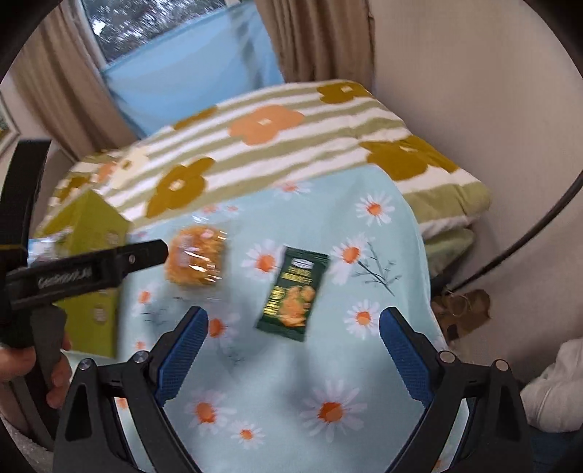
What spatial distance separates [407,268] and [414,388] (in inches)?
6.82

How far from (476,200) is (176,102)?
1610mm

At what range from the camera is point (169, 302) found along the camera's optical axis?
0.26 meters

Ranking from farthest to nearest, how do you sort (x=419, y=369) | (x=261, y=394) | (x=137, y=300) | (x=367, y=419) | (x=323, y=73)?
(x=323, y=73) → (x=137, y=300) → (x=261, y=394) → (x=367, y=419) → (x=419, y=369)

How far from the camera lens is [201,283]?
25.9 cm

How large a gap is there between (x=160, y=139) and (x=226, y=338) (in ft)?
3.67

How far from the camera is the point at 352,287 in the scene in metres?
0.23

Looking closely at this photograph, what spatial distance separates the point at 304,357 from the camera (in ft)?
0.67

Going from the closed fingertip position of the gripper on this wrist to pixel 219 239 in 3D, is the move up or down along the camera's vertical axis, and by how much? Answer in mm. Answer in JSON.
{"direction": "up", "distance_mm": 49}

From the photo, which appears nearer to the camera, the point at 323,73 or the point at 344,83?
the point at 344,83

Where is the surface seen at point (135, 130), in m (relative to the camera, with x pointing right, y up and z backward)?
(-1.108, 0.842, -1.125)

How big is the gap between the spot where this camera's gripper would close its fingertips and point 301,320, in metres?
0.10

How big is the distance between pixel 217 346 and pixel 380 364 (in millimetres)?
174

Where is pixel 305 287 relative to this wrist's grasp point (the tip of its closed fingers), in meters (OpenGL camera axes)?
(0.014, -0.004, -0.105)

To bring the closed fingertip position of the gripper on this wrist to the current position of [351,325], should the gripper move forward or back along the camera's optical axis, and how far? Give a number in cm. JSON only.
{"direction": "forward", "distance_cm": 8.3}

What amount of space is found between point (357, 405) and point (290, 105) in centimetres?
99.2

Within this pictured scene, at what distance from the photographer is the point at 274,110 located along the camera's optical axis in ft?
2.64

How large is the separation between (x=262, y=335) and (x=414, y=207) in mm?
397

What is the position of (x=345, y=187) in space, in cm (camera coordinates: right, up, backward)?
(7.6, 8.7, -30.2)

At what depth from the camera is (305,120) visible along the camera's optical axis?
2.404 ft

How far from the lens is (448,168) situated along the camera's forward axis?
413mm

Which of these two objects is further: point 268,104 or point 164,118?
point 164,118

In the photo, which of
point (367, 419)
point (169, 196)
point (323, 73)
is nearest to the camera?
point (367, 419)

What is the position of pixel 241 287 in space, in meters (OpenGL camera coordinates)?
(-0.059, -0.045, -0.256)

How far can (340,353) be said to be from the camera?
201 mm

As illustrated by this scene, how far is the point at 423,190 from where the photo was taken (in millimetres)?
418

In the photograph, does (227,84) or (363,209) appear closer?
(363,209)
